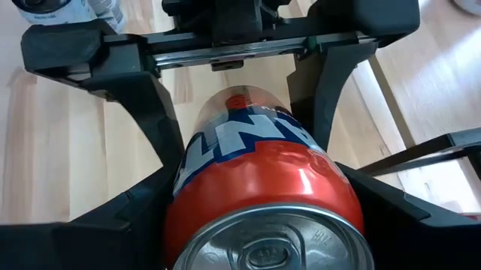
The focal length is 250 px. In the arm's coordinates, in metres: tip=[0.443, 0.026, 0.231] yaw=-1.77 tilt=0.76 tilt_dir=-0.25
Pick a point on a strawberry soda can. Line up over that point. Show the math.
Strawberry soda can: pixel (258, 196)
Where the gripper would land: (262, 174)
Error right in the picture ≈ -0.009 m
Error up in the picture ≈ -0.017 m
Picture right, in the arm's axes = (cos(yaw), sin(yaw)) = (cos(-1.77), sin(-1.77)) = (-0.198, -0.980)
Picture up, in the arm's axes = (-sin(yaw), cos(yaw)) = (0.980, -0.198)
Move = error right * picture right + error up * picture up = -0.009 * (-0.198, -0.980) + (-0.017) * (0.980, -0.198) = (-0.015, 0.012) m
New position = tip + move = (0.443, 0.026) + (-0.015, 0.012) = (0.428, 0.038) m
Distance to move = sqrt((-0.015)^2 + 0.012^2) = 0.019 m
Already lined up (within 0.02 m)? 0.019 < 0.02, so yes
